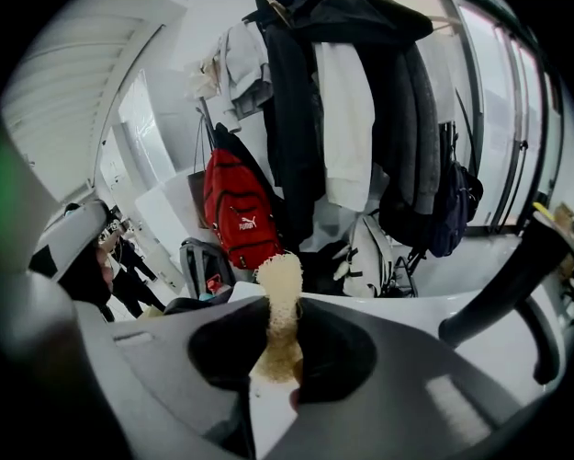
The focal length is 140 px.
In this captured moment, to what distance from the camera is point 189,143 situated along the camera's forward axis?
0.638 metres

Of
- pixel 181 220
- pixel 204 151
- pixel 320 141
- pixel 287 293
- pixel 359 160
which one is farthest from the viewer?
pixel 204 151

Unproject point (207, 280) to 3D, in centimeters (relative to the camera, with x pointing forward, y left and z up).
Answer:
(57.4, 37.2, -23.5)

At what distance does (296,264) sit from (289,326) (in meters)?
0.047

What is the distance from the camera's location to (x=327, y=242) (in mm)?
1082

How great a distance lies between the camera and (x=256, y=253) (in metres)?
0.556

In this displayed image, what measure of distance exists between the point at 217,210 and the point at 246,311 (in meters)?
0.494

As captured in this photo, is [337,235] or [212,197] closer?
[212,197]

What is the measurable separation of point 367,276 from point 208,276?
0.792 m

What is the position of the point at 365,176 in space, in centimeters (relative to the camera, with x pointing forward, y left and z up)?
(32.9, -21.3, 14.4)

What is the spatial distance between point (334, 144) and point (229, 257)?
54.4 centimetres

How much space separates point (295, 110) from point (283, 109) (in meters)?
0.035

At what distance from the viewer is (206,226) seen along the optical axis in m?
0.617

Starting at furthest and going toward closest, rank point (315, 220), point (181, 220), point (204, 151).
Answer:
point (315, 220) → point (204, 151) → point (181, 220)

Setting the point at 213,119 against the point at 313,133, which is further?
the point at 213,119

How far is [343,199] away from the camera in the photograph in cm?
42.0

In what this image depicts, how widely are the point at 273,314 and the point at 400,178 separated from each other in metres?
0.487

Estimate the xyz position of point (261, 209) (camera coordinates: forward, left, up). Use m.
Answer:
(0.581, 0.110, 0.088)

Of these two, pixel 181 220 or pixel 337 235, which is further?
pixel 337 235

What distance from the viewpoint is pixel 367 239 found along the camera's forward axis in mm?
693

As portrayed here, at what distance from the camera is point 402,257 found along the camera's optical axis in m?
0.893

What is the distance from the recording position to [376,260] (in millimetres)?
678

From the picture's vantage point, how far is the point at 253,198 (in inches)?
22.39
